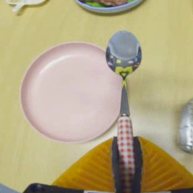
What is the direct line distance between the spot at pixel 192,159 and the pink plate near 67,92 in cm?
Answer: 25.8 centimetres
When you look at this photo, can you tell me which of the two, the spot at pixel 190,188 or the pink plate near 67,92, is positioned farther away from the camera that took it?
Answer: the pink plate near 67,92
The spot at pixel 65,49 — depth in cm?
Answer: 37.4 centimetres
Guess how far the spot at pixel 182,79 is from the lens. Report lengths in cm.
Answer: 33.0 centimetres
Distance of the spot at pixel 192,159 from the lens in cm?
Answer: 28.7 centimetres
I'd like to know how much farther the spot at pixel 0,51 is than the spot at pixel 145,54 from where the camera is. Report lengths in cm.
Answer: 6.9 centimetres
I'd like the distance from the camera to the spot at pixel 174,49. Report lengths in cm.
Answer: 34.8 centimetres
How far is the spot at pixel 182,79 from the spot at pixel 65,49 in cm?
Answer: 23.3 centimetres
